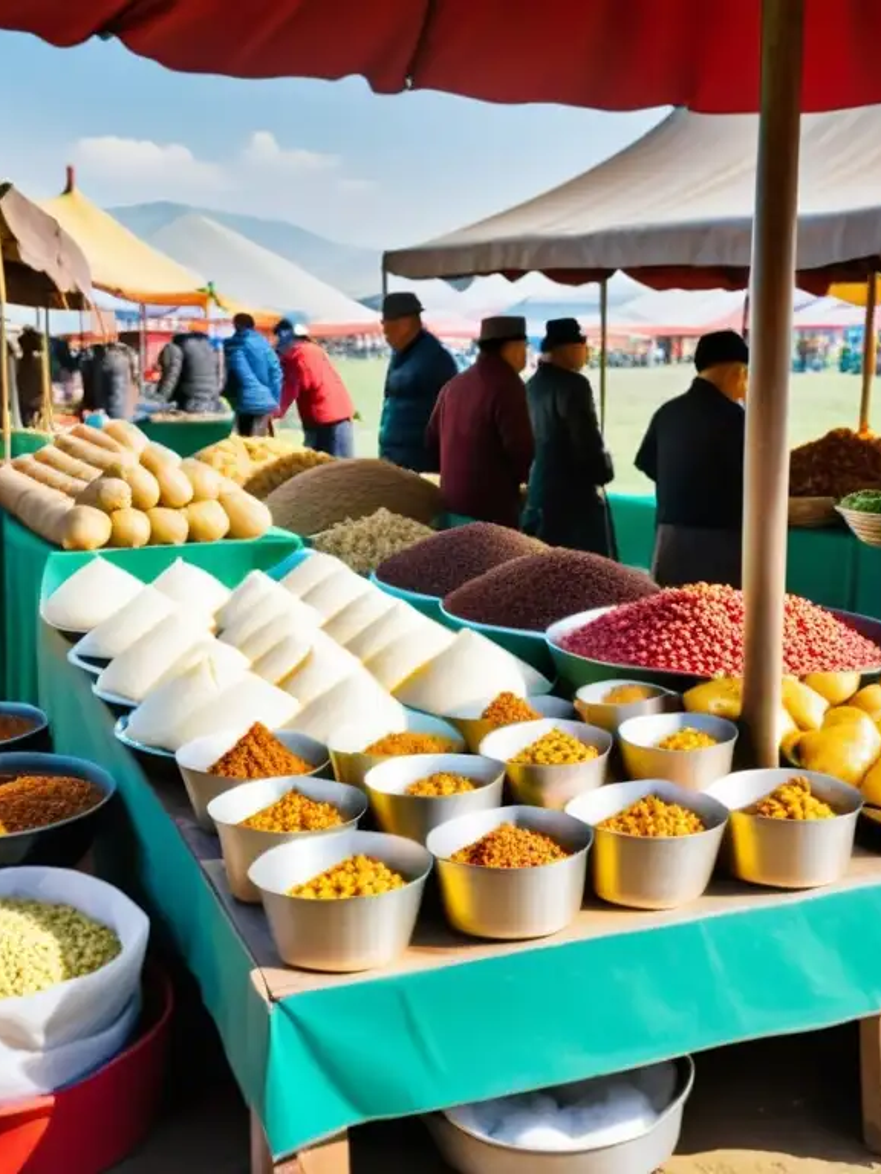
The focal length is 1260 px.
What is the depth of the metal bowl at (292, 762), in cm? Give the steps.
Endpoints: (192, 808), (324, 745)
Real span: about 26.1 cm
Apparent span = sqrt((324 - 192)^2 + (808 - 745)^2) = 146 px
Distance = focal length * real span / apparent span = 1260 * 26.1 / 146 = 225.2 cm
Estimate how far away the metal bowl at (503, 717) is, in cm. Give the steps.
Endpoints: (463, 742), (570, 703)
Real span: about 22.5 cm
Apparent span = sqrt((570 - 463)^2 + (742 - 703)^2) = 114 px
Distance = focal length * real span / apparent span = 1260 * 22.5 / 114 = 248.7 cm
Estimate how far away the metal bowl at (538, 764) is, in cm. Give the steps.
Endpoints: (479, 746), (612, 746)
Real span: about 22.3 cm
Apparent span = 612 - 479 = 133 px
Distance = focal length * real span / apparent span = 1260 * 22.3 / 133 = 211.3 cm
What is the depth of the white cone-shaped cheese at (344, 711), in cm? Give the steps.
Endpoints: (284, 727), (397, 701)
Real span: about 22.6 cm
Apparent span = sqrt((397 - 284)^2 + (727 - 701)^2) = 116 px
Distance = focal length * real span / apparent span = 1260 * 22.6 / 116 = 245.5 cm
